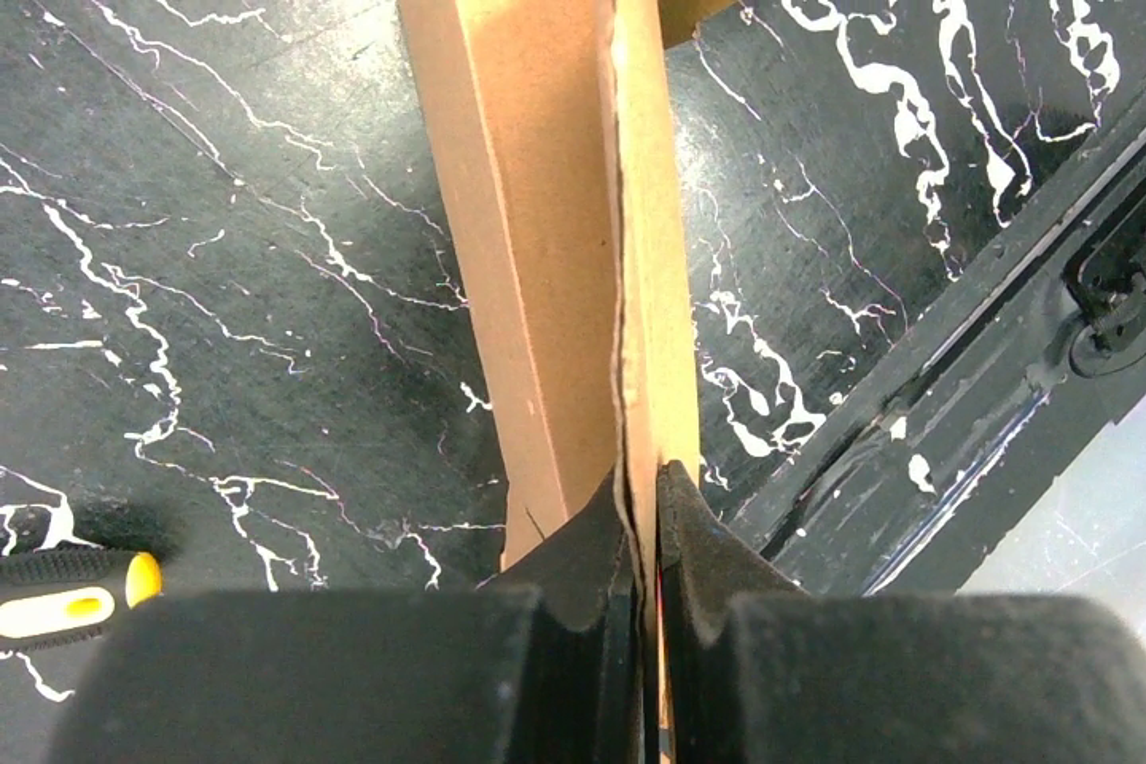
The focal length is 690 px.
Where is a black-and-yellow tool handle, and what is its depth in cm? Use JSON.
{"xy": [72, 589], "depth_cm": 20.9}
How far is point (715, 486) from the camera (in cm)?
32.1
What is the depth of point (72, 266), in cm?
21.0
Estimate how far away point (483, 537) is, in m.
0.285
